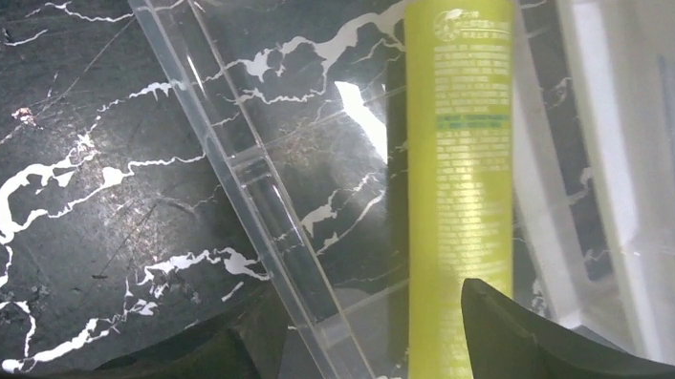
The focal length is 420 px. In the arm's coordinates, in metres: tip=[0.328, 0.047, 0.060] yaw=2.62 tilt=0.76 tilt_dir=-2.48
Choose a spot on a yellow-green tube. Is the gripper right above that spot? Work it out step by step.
Yellow-green tube: at (456, 29)
Going straight down, the gripper lands at: (344, 258)
Error right in the image ≈ 0.032 m
Error up in the image ≈ 0.091 m
Image right, in the arm's axes = (cos(yaw), sin(yaw)) = (cos(2.62), sin(2.62)) = (-0.867, 0.498)
Image up, in the arm's axes = (-sin(yaw), cos(yaw)) = (-0.498, -0.867)
Move = error right × image right + error up × image up = 0.032 × (-0.867, 0.498) + 0.091 × (-0.498, -0.867) = (-0.073, -0.063) m
New position = tip + move = (0.328, 0.047) + (-0.073, -0.063) = (0.255, -0.016) m
Distance to move = √((-0.073)² + (-0.063)²) = 0.096 m
Lined up (within 0.02 m)? 0.096 ≥ 0.02, so no
